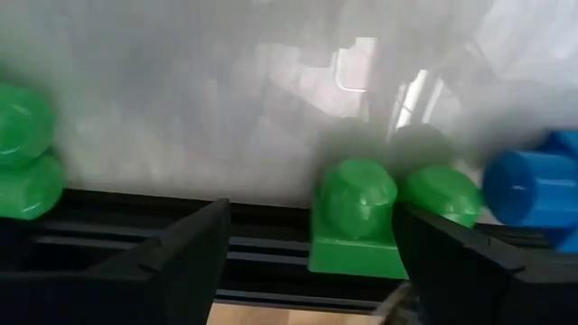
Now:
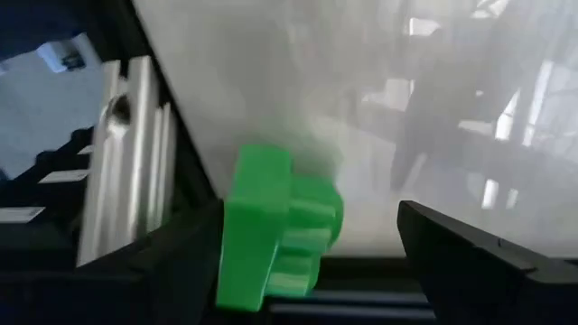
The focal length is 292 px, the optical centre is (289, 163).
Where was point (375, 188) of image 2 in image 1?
[129, 121]
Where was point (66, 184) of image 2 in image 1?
out of view
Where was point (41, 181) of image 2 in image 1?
out of view
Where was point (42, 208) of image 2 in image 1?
out of view
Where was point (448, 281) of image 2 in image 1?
on the gripper
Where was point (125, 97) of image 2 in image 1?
out of view
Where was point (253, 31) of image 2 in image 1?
out of view
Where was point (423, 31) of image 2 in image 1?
out of view
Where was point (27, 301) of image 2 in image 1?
on the gripper
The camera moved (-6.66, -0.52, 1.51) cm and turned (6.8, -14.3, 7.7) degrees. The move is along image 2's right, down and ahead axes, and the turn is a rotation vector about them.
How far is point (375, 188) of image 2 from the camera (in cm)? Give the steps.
Match in image 1: (129, 121)
Lens distortion: small
Corrected for the turn = (129, 121) rotated by (-6.8, 14.3, -7.7) degrees = (213, 173)
Disparity in x = 213 - 375 = -162 px
Pixels from centre = 213 - 289 = -76 px
Depth = (focal length * move right - pixels from centre * move ahead) / disparity = (292 * (-6.66) - (-76) * 1.51) / (-162) = (-1944.72 - (-114.76)) / (-162) = -1829.96 / (-162) = 11.3 cm
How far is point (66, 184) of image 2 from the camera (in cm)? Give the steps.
Match in image 1: out of view, so can't triangulate
Depth ≈ 20.5 cm
